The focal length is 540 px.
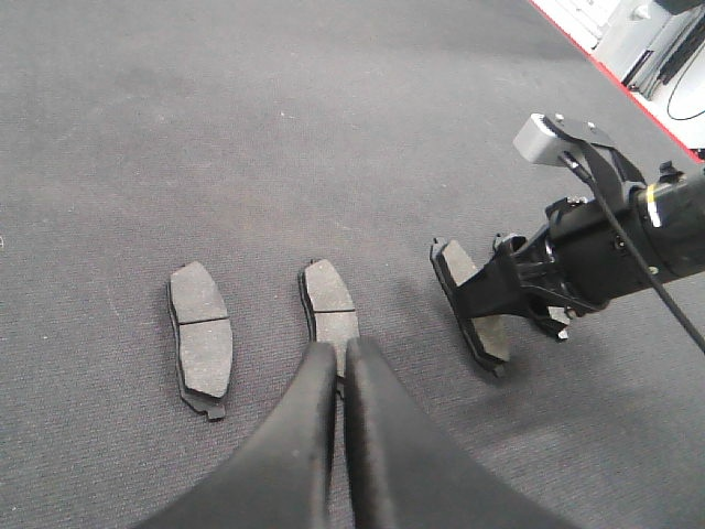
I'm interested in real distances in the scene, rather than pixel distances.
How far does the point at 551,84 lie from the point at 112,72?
1.962 feet

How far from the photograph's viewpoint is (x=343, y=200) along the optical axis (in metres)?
0.490

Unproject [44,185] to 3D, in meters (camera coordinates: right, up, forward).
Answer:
(-0.217, 0.041, 0.400)

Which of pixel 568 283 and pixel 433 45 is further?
pixel 433 45

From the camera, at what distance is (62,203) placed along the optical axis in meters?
0.394

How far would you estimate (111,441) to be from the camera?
30.3 centimetres

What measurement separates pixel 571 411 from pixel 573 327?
0.084 m

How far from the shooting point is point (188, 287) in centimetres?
36.7

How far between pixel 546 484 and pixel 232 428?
21.5 centimetres

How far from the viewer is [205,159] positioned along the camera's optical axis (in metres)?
0.469

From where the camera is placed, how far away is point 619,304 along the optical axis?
1.691 ft

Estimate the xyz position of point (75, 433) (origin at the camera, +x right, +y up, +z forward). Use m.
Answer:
(-0.146, -0.105, 0.300)

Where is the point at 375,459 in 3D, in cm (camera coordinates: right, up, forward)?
(0.5, -3.0, 7.4)

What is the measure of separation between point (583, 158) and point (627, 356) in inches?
9.00

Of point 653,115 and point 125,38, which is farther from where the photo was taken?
point 653,115

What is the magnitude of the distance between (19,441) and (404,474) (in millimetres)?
293

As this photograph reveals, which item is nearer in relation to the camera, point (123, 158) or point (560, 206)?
point (560, 206)

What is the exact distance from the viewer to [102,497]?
285 mm

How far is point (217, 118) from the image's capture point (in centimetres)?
50.9

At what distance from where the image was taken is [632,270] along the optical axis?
318mm

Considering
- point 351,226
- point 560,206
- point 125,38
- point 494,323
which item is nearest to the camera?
point 560,206

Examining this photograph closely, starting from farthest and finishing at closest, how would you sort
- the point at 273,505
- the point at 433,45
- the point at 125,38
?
the point at 433,45
the point at 125,38
the point at 273,505

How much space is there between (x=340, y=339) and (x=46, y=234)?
21.4cm
